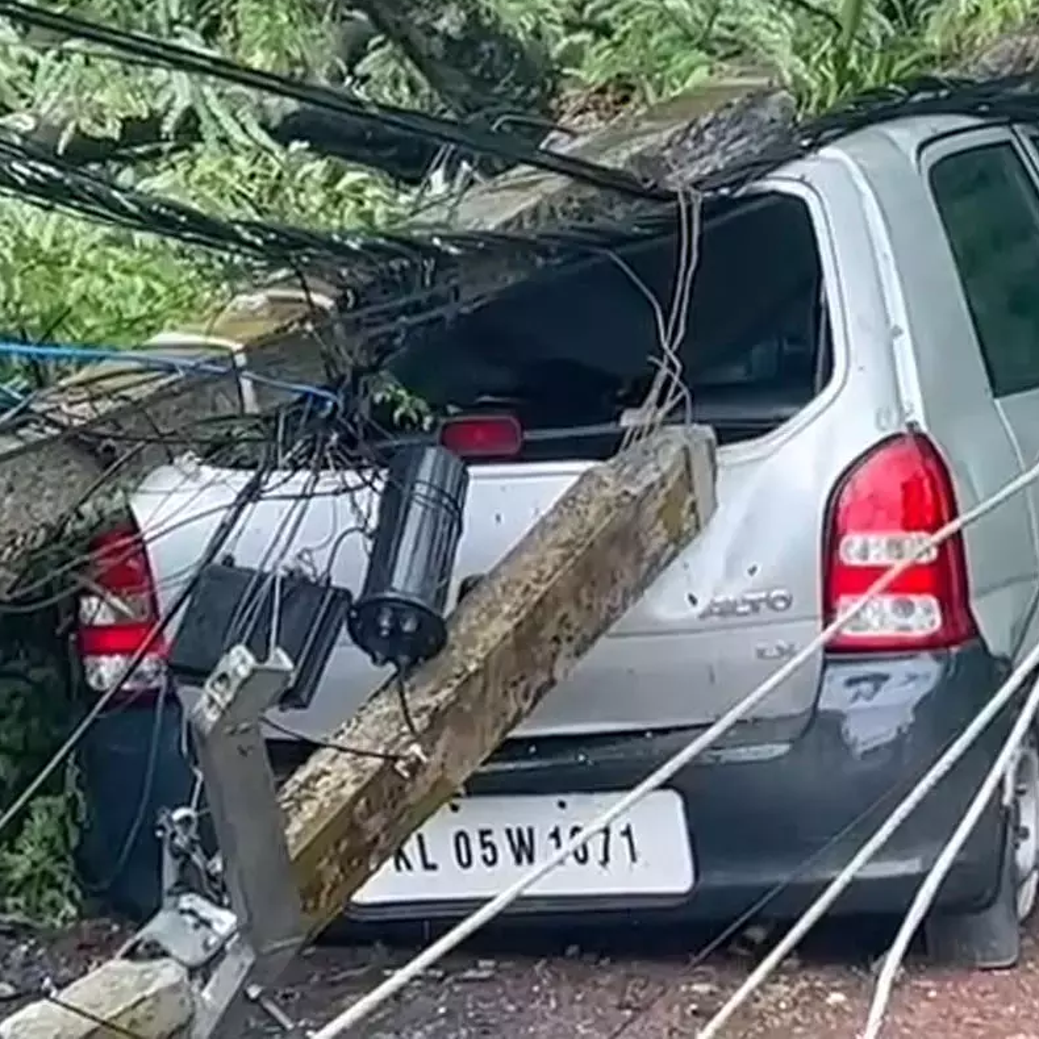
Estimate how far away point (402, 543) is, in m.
4.719
